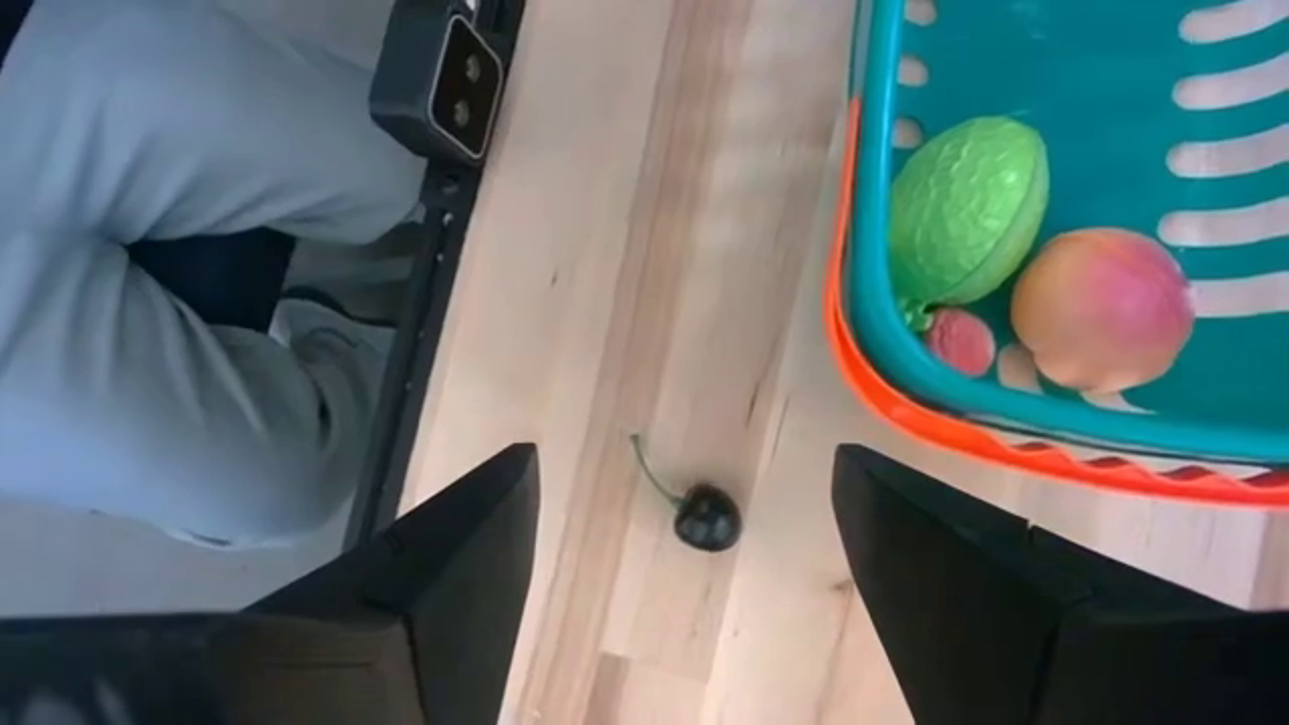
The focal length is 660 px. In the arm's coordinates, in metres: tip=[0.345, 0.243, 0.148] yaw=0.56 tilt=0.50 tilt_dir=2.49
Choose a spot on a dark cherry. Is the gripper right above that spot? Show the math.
Dark cherry: at (709, 520)
Going straight down, the gripper lands at: (742, 450)
Gap right in the picture ≈ -0.012 m
Gap up in the picture ≈ -0.024 m
Picture right, in the arm's axes = (cos(yaw), sin(yaw)) = (cos(0.56), sin(0.56)) = (0.847, 0.531)
Picture up, in the arm's axes = (-sin(yaw), cos(yaw)) = (-0.531, 0.847)
Move = gap right * picture right + gap up * picture up = -0.012 * (0.847, 0.531) + (-0.024) * (-0.531, 0.847) = (0.003, -0.027) m
Goal = tip + move = (0.345, 0.243) + (0.003, -0.027) = (0.348, 0.216) m
Distance to move = sqrt(0.003^2 + (-0.027)^2) = 0.027 m
Lined up (within 0.02 m)? 0.027 >= 0.02, so no
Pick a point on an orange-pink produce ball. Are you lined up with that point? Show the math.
Orange-pink produce ball: at (1102, 313)
Going straight down, the gripper lands at: (742, 450)
Gap right in the picture ≈ 0.116 m
Gap up in the picture ≈ 0.046 m
Picture right, in the arm's axes = (cos(yaw), sin(yaw)) = (cos(0.56), sin(0.56)) = (0.847, 0.531)
Picture up, in the arm's axes = (-sin(yaw), cos(yaw)) = (-0.531, 0.847)
Move = gap right * picture right + gap up * picture up = 0.116 * (0.847, 0.531) + 0.046 * (-0.531, 0.847) = (0.074, 0.101) m
Goal = tip + move = (0.345, 0.243) + (0.074, 0.101) = (0.419, 0.344) m
Distance to move = sqrt(0.074^2 + 0.101^2) = 0.125 m
Lined up (within 0.02 m)? 0.125 >= 0.02, so no
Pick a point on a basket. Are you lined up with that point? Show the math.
Basket: at (1094, 63)
Going straight down, the gripper lands at: (742, 450)
Gap right in the picture ≈ 0.136 m
Gap up in the picture ≈ 0.149 m
Picture right, in the arm's axes = (cos(yaw), sin(yaw)) = (cos(0.56), sin(0.56)) = (0.847, 0.531)
Picture up, in the arm's axes = (-sin(yaw), cos(yaw)) = (-0.531, 0.847)
Move = gap right * picture right + gap up * picture up = 0.136 * (0.847, 0.531) + 0.149 * (-0.531, 0.847) = (0.036, 0.198) m
Goal = tip + move = (0.345, 0.243) + (0.036, 0.198) = (0.381, 0.441) m
Distance to move = sqrt(0.036^2 + 0.198^2) = 0.201 m
Lined up (within 0.02 m)? 0.201 >= 0.02, so no
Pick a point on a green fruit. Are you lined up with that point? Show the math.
Green fruit: at (969, 190)
Going straight down, the gripper lands at: (742, 450)
Gap right in the picture ≈ 0.074 m
Gap up in the picture ≈ 0.084 m
Picture right, in the arm's axes = (cos(yaw), sin(yaw)) = (cos(0.56), sin(0.56)) = (0.847, 0.531)
Picture up, in the arm's axes = (-sin(yaw), cos(yaw)) = (-0.531, 0.847)
Move = gap right * picture right + gap up * picture up = 0.074 * (0.847, 0.531) + 0.084 * (-0.531, 0.847) = (0.018, 0.110) m
Goal = tip + move = (0.345, 0.243) + (0.018, 0.110) = (0.363, 0.353) m
Distance to move = sqrt(0.018^2 + 0.110^2) = 0.111 m
Lined up (within 0.02 m)? 0.111 >= 0.02, so no
